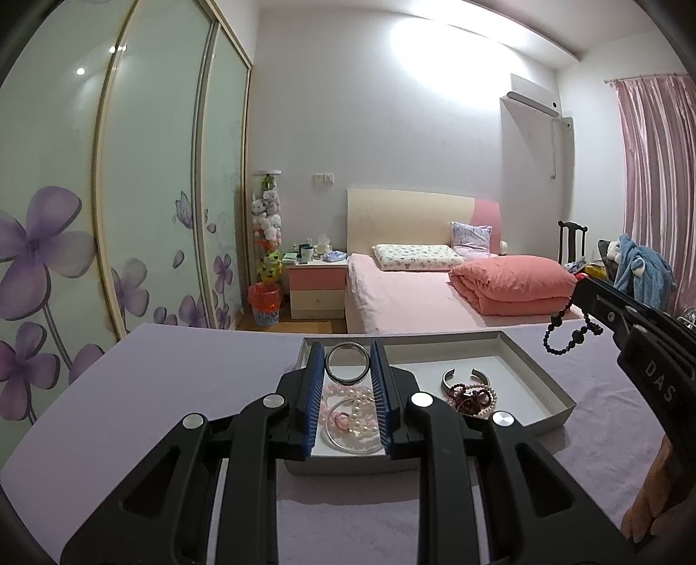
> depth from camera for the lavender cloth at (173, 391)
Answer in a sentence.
From the viewpoint of this photo, the lavender cloth at (173, 391) is 0.28 m away.
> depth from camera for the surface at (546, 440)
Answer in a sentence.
From the viewpoint of this photo, the surface at (546, 440) is 0.20 m away.
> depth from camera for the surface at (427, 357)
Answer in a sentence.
From the viewpoint of this photo, the surface at (427, 357) is 0.38 m away.
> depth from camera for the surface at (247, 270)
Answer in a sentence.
From the viewpoint of this photo, the surface at (247, 270) is 2.20 m away.
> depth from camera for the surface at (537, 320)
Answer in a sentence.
From the viewpoint of this photo, the surface at (537, 320) is 1.13 m away.
